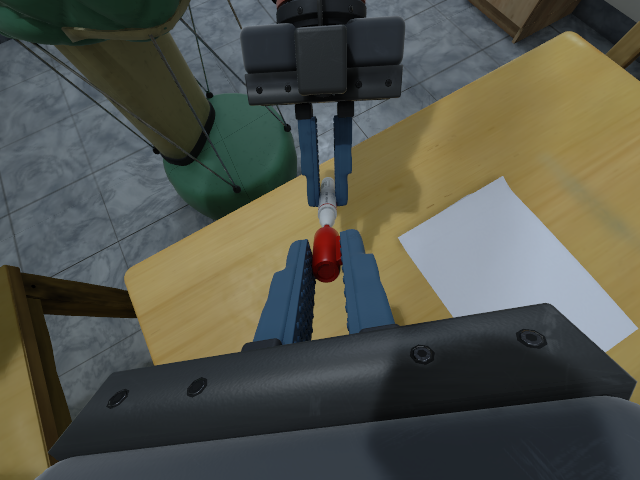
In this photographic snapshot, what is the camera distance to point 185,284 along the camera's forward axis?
34.8 centimetres

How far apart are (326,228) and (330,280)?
3.9 centimetres

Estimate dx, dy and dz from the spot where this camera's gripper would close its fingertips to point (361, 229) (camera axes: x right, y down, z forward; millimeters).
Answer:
(51, -20, 207)

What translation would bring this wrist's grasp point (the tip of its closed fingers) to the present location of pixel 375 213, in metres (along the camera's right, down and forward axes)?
(0.071, -0.042, 0.213)

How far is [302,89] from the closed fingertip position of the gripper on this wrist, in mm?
106

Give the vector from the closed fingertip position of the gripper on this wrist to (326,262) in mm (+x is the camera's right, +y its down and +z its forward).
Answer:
(-1, 6, -17)

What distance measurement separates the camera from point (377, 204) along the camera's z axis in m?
0.370

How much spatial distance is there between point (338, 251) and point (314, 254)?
1.3 cm

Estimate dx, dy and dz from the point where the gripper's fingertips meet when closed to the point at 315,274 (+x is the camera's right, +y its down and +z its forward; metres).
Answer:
(-0.007, 0.012, -0.014)

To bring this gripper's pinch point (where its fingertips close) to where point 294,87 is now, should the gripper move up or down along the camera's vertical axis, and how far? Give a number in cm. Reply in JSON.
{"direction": "up", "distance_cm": 11.5}

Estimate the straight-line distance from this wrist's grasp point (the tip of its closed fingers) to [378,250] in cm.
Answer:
21.0

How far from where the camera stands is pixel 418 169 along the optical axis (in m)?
0.383

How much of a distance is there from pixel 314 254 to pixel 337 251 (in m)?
0.013

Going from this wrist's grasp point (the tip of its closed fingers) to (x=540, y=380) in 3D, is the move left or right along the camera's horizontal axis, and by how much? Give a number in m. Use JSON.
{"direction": "right", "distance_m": 0.033}

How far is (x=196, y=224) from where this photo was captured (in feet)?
3.850

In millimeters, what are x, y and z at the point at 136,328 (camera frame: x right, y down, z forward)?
(-716, 345, 1051)

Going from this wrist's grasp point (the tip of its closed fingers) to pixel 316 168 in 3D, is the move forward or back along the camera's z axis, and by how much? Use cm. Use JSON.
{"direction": "forward", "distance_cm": 7.7}

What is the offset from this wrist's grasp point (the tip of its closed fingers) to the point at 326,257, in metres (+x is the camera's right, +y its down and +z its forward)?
(-0.001, 0.003, -0.016)

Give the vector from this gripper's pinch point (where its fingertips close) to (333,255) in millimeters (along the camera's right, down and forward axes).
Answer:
(3, 2, -13)

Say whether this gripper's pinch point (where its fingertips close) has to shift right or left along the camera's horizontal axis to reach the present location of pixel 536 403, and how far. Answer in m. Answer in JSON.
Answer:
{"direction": "right", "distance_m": 0.031}
